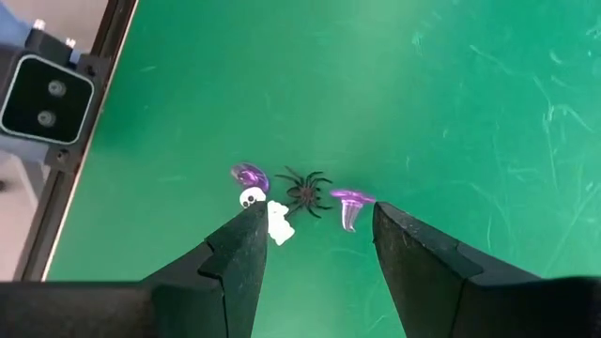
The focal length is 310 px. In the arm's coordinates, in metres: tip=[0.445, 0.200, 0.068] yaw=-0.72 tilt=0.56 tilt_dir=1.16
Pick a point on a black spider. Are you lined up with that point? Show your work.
Black spider: at (303, 192)
Going straight down, the gripper lands at: (339, 219)
Error right in the picture ≈ -0.019 m
Error up in the picture ≈ 0.015 m
Picture right, in the arm's axes = (cos(yaw), sin(yaw)) = (cos(-0.72), sin(-0.72)) = (0.752, -0.659)
Picture up, in the arm's axes = (-sin(yaw), cos(yaw)) = (0.659, 0.752)
Move = error right × picture right + error up × picture up = -0.019 × (0.752, -0.659) + 0.015 × (0.659, 0.752) = (-0.004, 0.024) m
New position = tip + move = (0.445, 0.200) + (-0.004, 0.024) = (0.441, 0.224) m
Distance to move = √((-0.004)² + 0.024²) = 0.024 m
Lined up (within 0.02 m)? 0.024 ≥ 0.02, so no
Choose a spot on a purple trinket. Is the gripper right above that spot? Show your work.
Purple trinket: at (249, 175)
Going straight down, the gripper lands at: (339, 219)
Error right in the picture ≈ -0.050 m
Error up in the picture ≈ 0.025 m
Picture right, in the arm's axes = (cos(yaw), sin(yaw)) = (cos(-0.72), sin(-0.72)) = (0.752, -0.659)
Picture up, in the arm's axes = (-sin(yaw), cos(yaw)) = (0.659, 0.752)
Move = error right × picture right + error up × picture up = -0.050 × (0.752, -0.659) + 0.025 × (0.659, 0.752) = (-0.021, 0.052) m
New position = tip + move = (0.445, 0.200) + (-0.021, 0.052) = (0.424, 0.252) m
Distance to move = √((-0.021)² + 0.052²) = 0.056 m
Lined up (within 0.02 m)? 0.056 ≥ 0.02, so no
